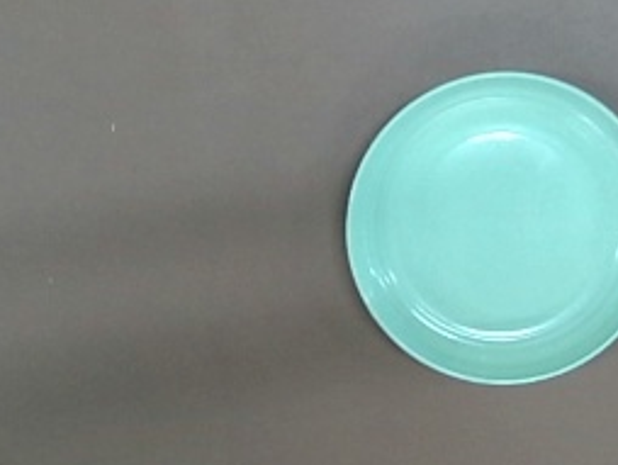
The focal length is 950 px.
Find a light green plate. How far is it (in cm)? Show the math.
Location: (502, 225)
Endpoints: (504, 74), (504, 383)
Apparent size = 383 - 74 = 309 px
Real size ~ 19.7 cm
Distance = focal length * real size / apparent size = 950 * 19.7 / 309 = 60.6 cm
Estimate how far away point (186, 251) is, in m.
0.620
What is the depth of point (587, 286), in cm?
60.8
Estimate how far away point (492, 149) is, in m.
0.605
